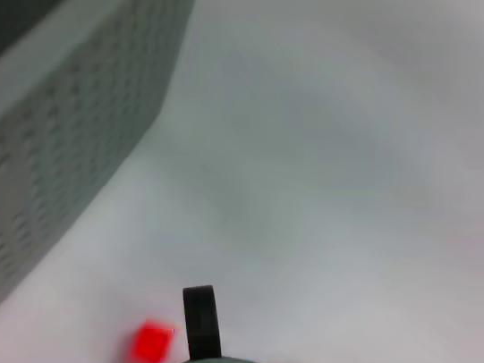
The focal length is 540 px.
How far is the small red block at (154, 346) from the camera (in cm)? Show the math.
Real size ≈ 1.7 cm
Edge pixels: (134, 339), (168, 351)
Size in the image = √((168 - 134)² + (351 - 339)²) = 36 px
Distance from the camera = focal length · real size / size in the image = 540 · 1.7 / 36 = 25.5 cm
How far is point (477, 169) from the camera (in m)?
0.364
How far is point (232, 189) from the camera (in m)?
0.315
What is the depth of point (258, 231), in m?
0.308
